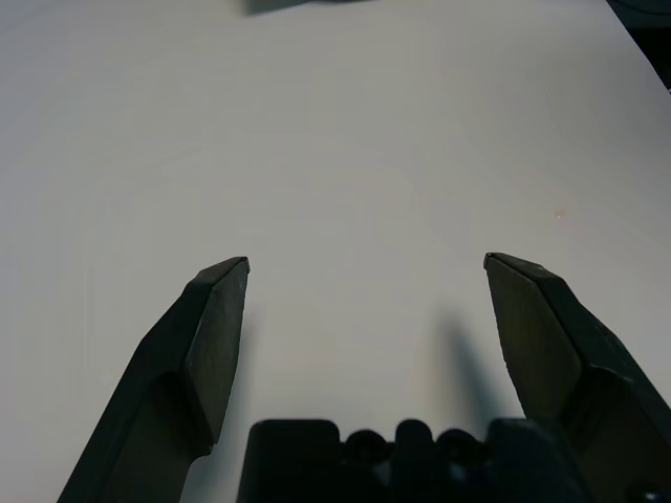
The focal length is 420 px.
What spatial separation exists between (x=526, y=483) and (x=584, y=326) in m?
0.046

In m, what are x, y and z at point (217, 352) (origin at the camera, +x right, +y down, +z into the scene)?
(-0.028, 0.024, 0.100)

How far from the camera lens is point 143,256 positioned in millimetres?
214

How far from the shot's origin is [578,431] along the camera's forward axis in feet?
0.289

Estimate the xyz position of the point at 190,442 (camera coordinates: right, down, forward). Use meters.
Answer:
(-0.032, 0.042, 0.091)

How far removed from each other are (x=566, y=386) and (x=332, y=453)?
0.057m

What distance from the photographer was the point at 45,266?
21.4 cm

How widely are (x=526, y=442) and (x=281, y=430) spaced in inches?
1.45

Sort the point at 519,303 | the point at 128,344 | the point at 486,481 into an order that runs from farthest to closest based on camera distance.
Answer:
the point at 128,344, the point at 519,303, the point at 486,481

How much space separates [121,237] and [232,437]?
12.9cm

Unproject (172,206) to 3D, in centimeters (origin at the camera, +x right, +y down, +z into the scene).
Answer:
(-9.2, -2.7, 23.4)

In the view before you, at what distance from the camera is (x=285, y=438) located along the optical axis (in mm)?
63

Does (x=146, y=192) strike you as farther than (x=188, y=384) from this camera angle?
Yes

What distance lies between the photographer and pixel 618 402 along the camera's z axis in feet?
0.258

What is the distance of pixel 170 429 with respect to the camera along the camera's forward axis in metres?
0.083

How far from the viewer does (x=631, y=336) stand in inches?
6.75

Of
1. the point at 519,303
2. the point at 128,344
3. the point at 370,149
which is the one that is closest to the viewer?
the point at 519,303

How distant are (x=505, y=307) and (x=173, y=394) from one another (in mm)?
89

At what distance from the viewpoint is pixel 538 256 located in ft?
0.659

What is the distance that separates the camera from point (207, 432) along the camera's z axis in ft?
0.302

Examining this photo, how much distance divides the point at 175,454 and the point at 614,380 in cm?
8.9

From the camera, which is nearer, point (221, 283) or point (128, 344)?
point (221, 283)

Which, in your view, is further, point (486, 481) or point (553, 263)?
point (553, 263)
